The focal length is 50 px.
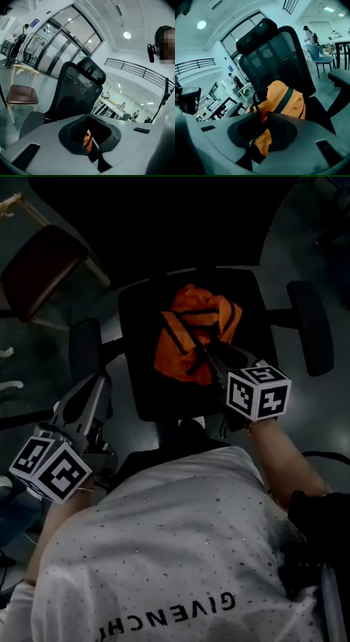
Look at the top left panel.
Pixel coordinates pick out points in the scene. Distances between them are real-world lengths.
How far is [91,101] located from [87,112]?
0.440 ft

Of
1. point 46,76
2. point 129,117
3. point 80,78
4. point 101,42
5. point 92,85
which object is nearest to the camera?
point 80,78

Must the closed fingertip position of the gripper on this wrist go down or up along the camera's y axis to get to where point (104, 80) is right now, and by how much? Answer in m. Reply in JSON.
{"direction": "up", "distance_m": 0.127}

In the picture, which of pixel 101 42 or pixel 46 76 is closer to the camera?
pixel 46 76

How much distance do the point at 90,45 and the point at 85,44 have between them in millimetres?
405

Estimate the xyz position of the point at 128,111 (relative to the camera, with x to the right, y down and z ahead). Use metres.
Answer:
(5.528, 3.239, 5.407)

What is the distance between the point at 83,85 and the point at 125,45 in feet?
15.674

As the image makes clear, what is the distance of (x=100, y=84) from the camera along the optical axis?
59.3 centimetres

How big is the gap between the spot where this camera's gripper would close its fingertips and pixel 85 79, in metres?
0.411

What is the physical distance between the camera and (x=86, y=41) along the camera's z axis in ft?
9.021

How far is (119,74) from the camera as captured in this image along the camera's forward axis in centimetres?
287.1

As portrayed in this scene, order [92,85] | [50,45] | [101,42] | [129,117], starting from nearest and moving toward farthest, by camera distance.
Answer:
[92,85] < [129,117] < [50,45] < [101,42]

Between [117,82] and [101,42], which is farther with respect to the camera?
[117,82]

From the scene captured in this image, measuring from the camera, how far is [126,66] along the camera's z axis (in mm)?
2801

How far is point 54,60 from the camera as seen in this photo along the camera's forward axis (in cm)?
228.0

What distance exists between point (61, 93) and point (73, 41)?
332.6 centimetres

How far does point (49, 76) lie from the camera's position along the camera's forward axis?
2507 mm

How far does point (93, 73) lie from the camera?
1.663 ft

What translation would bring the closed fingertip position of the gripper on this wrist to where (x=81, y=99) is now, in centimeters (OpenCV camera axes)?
(-7.4, 6.4, 39.4)

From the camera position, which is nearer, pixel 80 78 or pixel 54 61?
pixel 80 78

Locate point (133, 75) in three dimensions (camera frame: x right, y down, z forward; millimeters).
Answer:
(2585, -675, 2321)

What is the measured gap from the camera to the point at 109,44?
3.391 meters

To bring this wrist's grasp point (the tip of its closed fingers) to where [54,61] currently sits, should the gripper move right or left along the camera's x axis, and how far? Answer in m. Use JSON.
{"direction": "left", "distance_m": 1.775}

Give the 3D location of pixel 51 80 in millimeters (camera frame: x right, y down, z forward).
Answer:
(-2016, -369, 2532)

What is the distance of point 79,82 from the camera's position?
0.465m

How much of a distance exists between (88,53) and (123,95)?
6927 millimetres

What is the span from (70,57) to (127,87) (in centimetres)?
512.1
